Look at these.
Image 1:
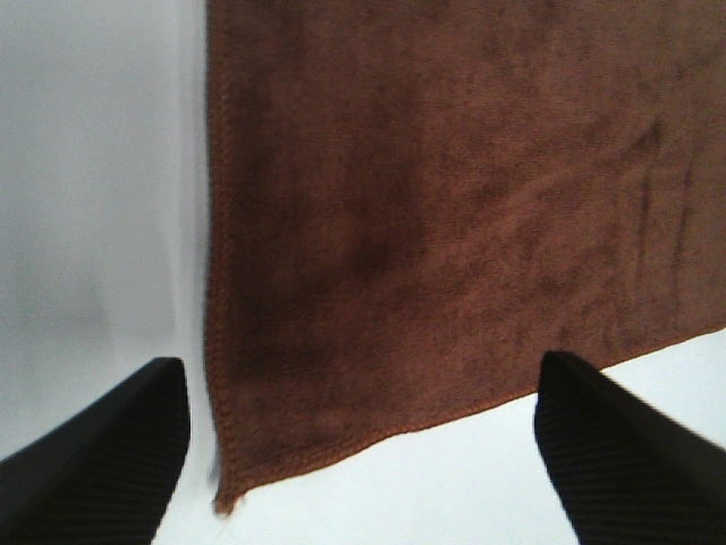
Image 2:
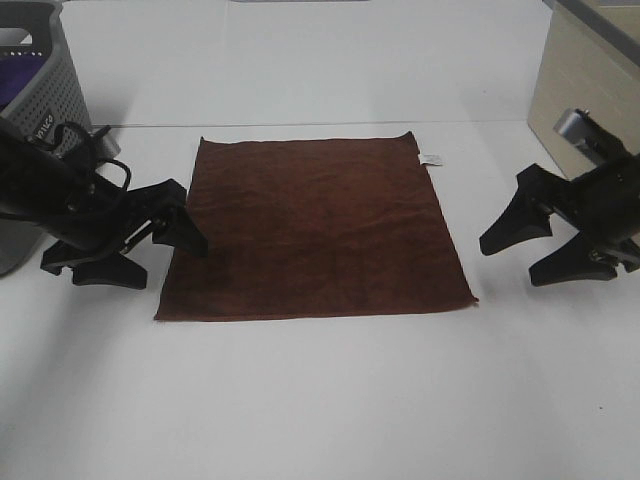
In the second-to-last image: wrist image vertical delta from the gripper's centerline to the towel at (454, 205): 2 cm up
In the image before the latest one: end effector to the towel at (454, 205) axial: 7 cm
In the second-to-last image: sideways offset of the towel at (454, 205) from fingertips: 3 cm to the right
